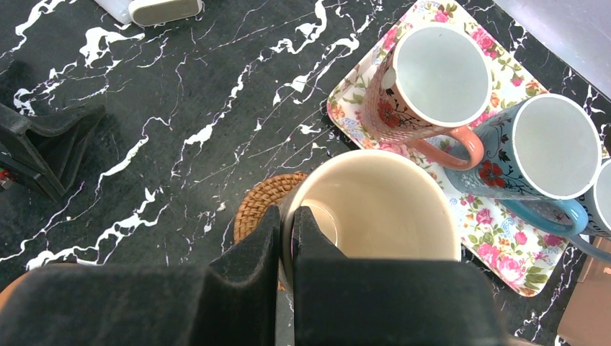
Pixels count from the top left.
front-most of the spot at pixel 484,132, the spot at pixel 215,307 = spot at pixel 215,307
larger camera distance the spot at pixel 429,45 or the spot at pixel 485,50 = spot at pixel 485,50
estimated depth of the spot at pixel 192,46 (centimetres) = 30
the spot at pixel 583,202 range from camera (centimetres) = 26
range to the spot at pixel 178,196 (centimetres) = 28
